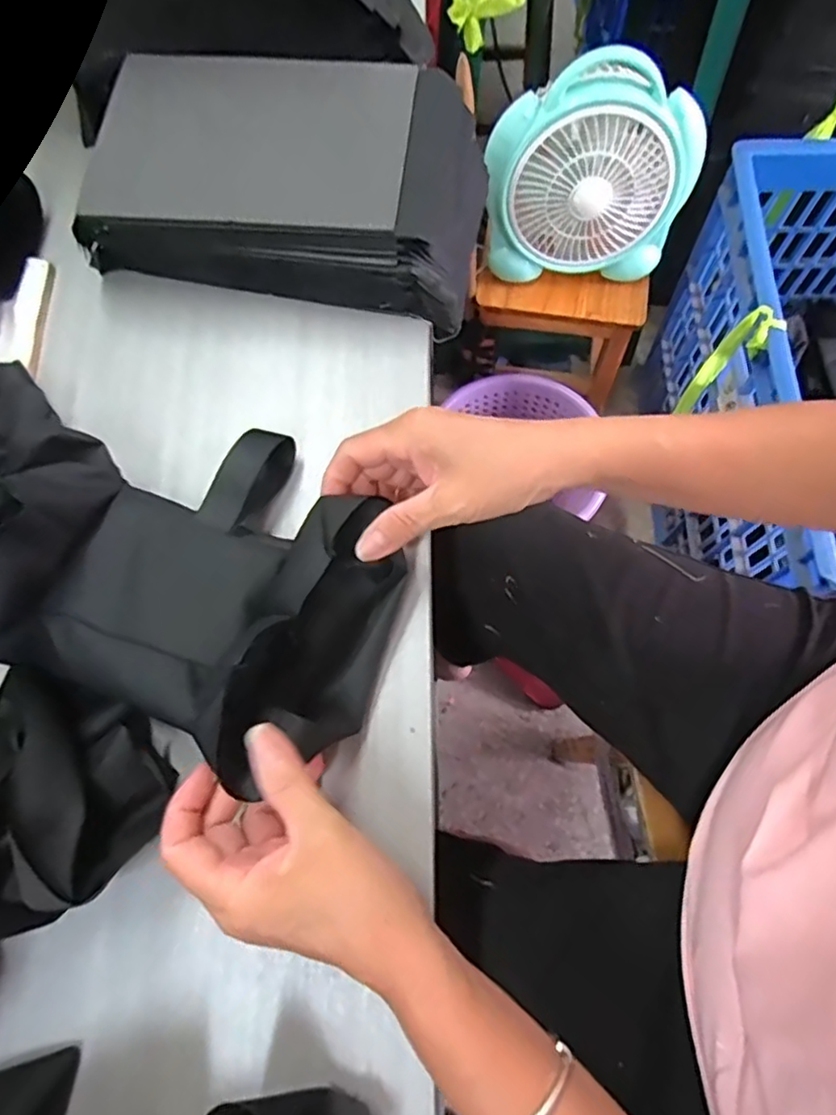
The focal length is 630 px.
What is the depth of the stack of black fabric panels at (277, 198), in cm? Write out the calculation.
Edges: (97, 135), (484, 213)
Actual size ≈ 29.6 cm
Apparent size = sqrt((484 - 97)^2 + (213 - 135)^2) = 395 px
Distance = focal length * actual size / apparent size = 630 * 29.6 / 395 = 47.2 cm
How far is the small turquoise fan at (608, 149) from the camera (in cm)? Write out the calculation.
Edges: (611, 45), (611, 281)
Actual size ≈ 27.9 cm
Apparent size = 281 - 45 = 236 px
Distance = focal length * actual size / apparent size = 630 * 27.9 / 236 = 74.5 cm
